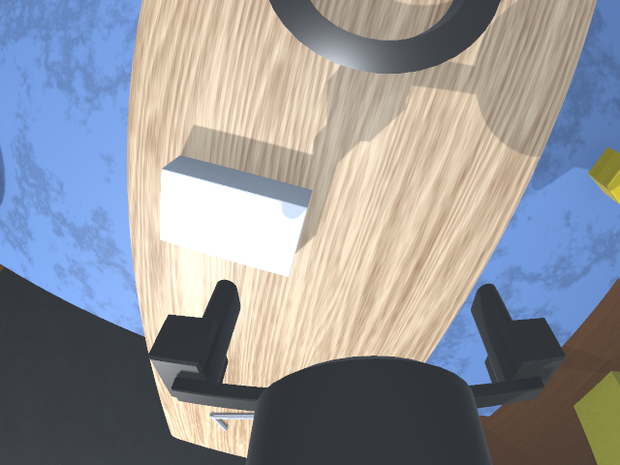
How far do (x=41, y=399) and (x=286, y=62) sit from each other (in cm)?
68.5

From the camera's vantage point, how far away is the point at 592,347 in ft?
3.93

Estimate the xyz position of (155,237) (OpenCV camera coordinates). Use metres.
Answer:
(-0.107, 0.004, 0.221)

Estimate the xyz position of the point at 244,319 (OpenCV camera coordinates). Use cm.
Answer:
(-5.0, 6.5, 25.0)

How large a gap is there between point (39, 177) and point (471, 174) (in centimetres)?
30.6

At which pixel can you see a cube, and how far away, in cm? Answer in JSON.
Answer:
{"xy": [615, 175], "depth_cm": 13.8}

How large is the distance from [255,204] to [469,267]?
0.14 meters

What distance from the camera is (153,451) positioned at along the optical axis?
1.508 feet

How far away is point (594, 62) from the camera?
0.13 metres

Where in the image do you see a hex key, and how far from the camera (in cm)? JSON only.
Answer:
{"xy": [229, 416], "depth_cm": 32.7}

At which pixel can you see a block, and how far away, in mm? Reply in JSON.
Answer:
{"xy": [232, 214], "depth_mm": 178}

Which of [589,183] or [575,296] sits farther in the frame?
[575,296]

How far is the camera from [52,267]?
0.26 metres

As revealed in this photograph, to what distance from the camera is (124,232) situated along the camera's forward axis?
0.22 metres

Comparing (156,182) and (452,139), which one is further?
(156,182)

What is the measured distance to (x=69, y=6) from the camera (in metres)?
0.14

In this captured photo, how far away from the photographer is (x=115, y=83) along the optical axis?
17.0cm

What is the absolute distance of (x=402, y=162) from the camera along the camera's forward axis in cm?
17.7

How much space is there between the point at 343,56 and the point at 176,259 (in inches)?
6.75

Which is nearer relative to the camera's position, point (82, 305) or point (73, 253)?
point (73, 253)
